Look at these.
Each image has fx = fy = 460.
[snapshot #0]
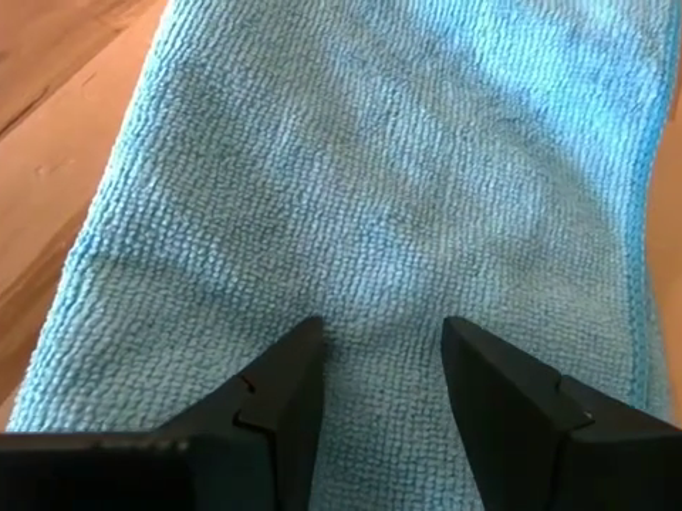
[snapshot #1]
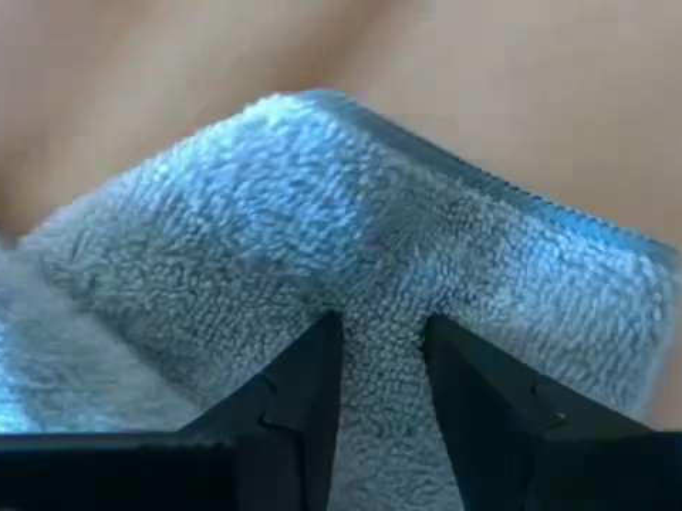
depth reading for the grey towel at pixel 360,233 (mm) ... 103
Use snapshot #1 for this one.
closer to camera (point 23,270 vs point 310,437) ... point 310,437
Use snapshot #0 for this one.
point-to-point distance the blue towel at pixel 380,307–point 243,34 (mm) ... 89
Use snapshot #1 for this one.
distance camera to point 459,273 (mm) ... 103
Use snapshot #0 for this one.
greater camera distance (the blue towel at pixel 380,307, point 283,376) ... blue towel at pixel 380,307
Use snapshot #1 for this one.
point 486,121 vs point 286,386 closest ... point 286,386
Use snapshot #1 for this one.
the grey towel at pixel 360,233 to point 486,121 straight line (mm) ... 38
